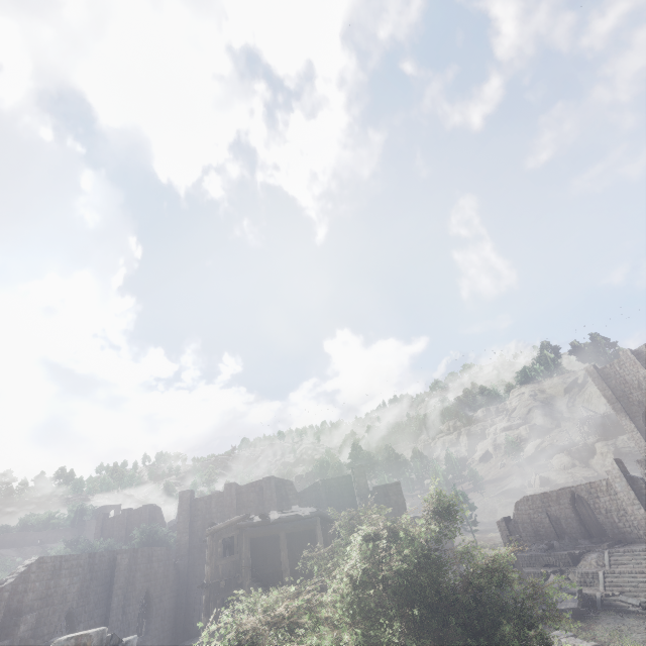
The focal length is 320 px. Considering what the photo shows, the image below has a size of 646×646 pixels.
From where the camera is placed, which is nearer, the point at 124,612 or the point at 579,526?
the point at 124,612

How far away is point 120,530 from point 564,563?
206 ft

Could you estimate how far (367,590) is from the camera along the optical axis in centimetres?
602

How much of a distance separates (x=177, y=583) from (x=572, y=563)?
36166 millimetres

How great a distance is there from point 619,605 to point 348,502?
26.2 m

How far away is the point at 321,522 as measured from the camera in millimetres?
22703

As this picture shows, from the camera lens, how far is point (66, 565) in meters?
19.9

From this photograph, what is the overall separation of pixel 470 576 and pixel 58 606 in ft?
81.5

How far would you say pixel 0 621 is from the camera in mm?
15664

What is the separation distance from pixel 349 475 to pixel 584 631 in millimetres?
26733

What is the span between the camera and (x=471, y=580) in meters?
7.08

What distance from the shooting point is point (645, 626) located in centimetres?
1969

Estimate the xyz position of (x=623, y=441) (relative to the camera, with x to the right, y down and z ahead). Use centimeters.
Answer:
(5546, 2191, 5966)

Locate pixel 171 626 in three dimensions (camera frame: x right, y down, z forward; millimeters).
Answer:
(-13382, 26719, 28453)

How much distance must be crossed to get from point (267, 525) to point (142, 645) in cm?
1638

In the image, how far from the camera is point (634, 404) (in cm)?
4403

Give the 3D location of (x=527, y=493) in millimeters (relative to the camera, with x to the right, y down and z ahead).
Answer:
(42398, 35280, 67000)

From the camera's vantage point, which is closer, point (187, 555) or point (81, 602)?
point (81, 602)

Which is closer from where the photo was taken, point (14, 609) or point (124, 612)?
point (14, 609)

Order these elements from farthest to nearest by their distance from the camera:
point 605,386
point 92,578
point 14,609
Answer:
1. point 605,386
2. point 92,578
3. point 14,609

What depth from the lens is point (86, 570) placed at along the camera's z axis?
2125cm

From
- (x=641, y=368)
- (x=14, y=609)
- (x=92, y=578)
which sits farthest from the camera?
(x=641, y=368)

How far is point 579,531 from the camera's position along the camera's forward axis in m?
31.6
